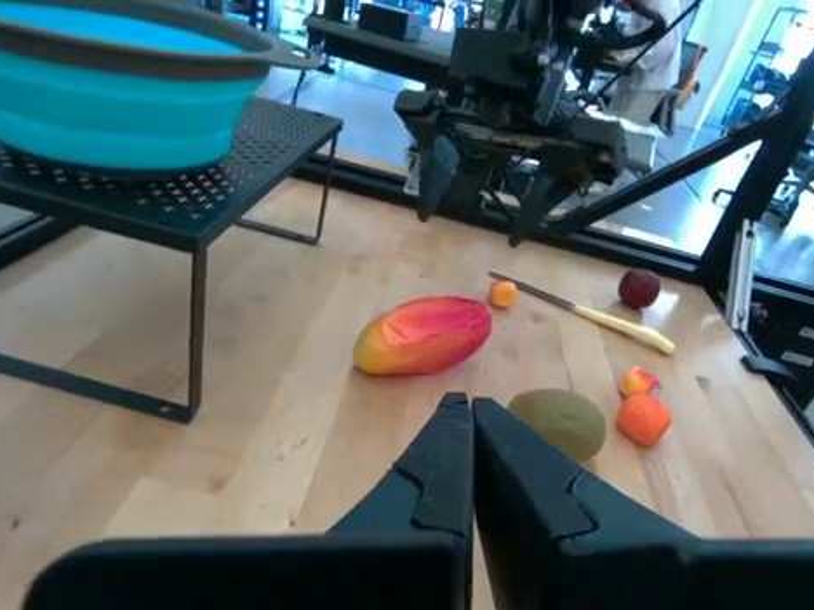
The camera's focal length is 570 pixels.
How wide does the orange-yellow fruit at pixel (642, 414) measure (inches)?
Something like 1.5in.
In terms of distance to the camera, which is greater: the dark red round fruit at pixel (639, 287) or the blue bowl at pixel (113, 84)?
The dark red round fruit is the more distant one.
